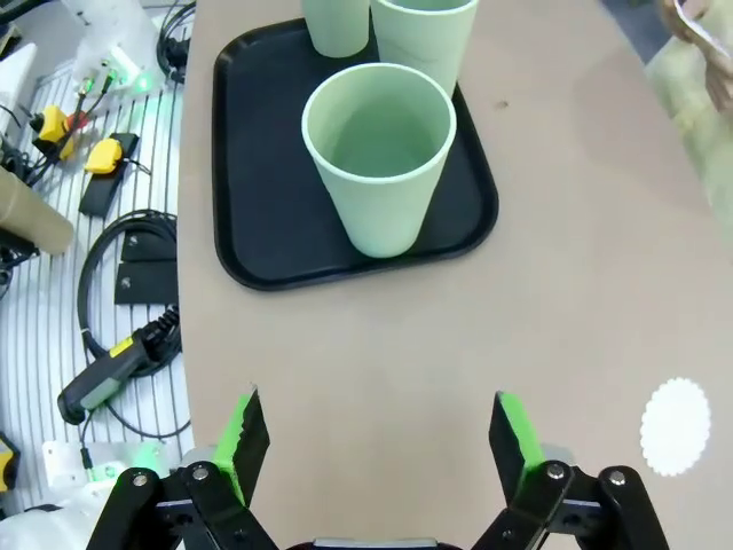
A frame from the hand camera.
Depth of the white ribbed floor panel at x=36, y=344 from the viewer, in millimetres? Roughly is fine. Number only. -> 519
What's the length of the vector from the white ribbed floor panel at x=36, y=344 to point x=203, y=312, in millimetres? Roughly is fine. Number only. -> 429
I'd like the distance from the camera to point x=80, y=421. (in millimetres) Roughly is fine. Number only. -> 457
